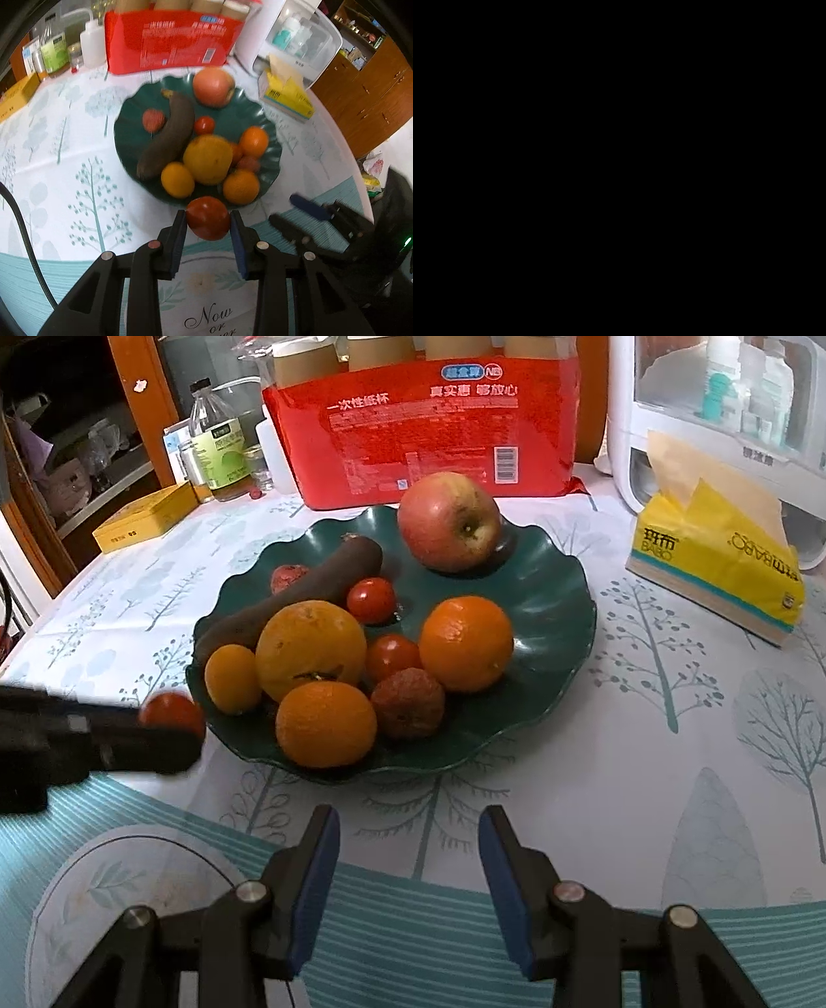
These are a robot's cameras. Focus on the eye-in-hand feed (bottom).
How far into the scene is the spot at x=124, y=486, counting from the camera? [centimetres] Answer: Roughly 114.1 cm.
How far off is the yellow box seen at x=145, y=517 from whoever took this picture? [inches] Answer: Roughly 18.2 in from the viewpoint.
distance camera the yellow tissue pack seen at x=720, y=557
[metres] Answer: The yellow tissue pack seen at x=720, y=557 sits about 0.199 m away.
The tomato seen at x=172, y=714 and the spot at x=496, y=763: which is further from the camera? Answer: My answer is the spot at x=496, y=763.
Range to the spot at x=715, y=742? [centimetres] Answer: Depth: 16.0 cm.
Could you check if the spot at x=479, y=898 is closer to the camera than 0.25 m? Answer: Yes.
